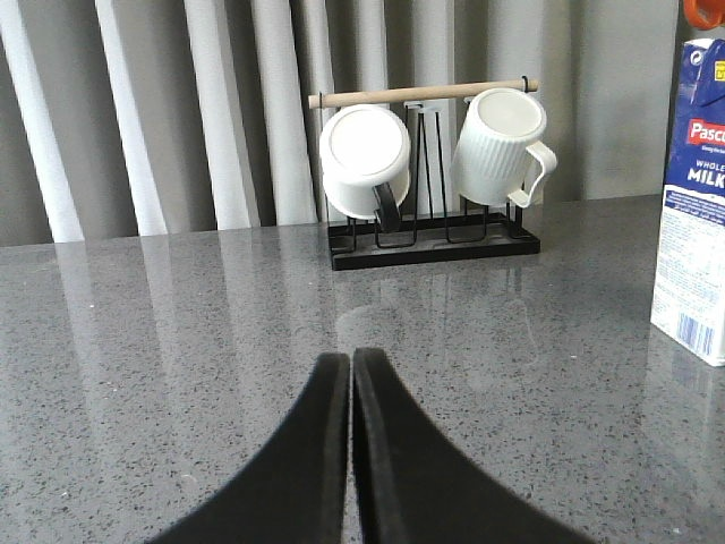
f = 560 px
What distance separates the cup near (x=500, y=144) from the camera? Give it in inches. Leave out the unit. 20.8
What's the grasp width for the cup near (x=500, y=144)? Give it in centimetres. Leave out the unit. 9.6
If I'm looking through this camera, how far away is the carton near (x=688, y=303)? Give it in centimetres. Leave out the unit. 38.3
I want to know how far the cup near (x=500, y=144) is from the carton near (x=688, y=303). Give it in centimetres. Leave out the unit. 21.9
